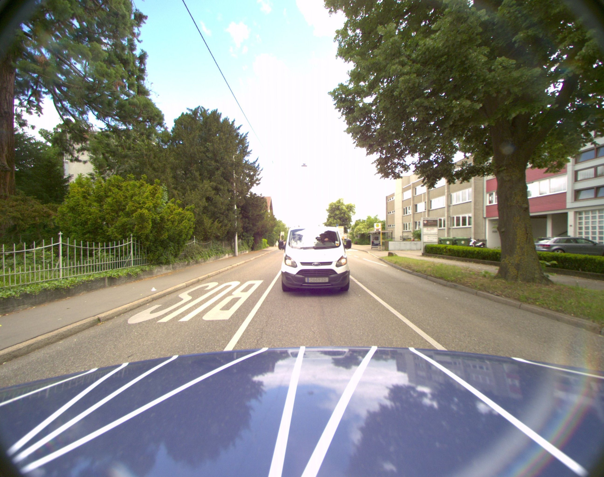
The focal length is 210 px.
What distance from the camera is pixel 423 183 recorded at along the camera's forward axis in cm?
892

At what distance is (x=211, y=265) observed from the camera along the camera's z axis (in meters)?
13.0

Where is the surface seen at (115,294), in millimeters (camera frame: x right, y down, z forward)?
(-5700, 1613, 6447)

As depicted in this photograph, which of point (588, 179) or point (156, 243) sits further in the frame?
point (588, 179)

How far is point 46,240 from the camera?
10423 mm

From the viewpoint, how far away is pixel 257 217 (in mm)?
22399

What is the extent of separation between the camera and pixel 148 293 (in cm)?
660

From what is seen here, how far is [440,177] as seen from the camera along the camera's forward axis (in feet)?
27.2

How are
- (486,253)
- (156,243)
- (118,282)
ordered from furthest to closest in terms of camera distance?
(486,253) → (156,243) → (118,282)

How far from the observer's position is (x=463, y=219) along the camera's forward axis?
28170 mm

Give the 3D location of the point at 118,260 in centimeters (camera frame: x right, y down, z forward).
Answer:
(-682, 71, 784)

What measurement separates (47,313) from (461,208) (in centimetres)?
3639

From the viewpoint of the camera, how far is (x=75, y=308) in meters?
5.15

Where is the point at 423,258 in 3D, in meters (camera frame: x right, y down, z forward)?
(9.15, 1.36, 16.12)

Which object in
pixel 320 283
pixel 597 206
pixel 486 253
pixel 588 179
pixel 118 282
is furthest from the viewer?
pixel 588 179

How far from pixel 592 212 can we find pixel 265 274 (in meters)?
25.1

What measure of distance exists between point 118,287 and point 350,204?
212ft

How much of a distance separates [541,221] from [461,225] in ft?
25.6

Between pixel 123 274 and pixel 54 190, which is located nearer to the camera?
pixel 123 274

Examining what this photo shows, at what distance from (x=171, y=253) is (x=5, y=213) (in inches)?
291

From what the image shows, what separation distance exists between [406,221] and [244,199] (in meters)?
36.4

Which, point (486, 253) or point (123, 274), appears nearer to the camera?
point (123, 274)

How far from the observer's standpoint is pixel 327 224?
67944mm
